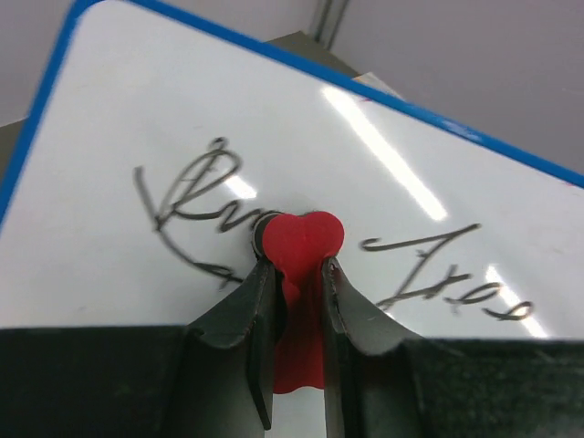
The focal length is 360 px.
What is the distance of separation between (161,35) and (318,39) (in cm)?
40.5

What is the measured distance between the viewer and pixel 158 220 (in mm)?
144

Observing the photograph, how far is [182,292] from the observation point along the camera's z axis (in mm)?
140

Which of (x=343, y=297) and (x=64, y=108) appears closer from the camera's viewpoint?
(x=343, y=297)

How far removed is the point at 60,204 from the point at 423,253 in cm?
15.4

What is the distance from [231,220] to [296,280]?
41 millimetres

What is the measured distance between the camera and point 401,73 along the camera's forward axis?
0.467 meters

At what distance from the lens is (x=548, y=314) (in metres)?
0.172

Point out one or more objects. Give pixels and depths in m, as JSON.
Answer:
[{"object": "red heart-shaped eraser", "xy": [302, 240], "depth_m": 0.130}, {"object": "board", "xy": [182, 109], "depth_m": 0.151}]

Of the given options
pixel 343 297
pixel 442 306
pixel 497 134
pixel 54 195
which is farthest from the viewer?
pixel 497 134

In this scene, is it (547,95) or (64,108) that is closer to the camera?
(64,108)

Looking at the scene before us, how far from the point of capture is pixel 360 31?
47.5 centimetres

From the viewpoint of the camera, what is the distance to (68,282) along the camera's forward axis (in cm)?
13.1

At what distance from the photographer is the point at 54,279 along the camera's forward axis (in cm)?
13.0

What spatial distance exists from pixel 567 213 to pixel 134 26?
21.7 centimetres

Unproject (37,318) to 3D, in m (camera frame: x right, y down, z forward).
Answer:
(-0.092, 0.035, 0.125)

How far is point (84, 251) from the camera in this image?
5.31 inches

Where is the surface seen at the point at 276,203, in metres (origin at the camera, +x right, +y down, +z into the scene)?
(-0.009, -0.007, 0.153)
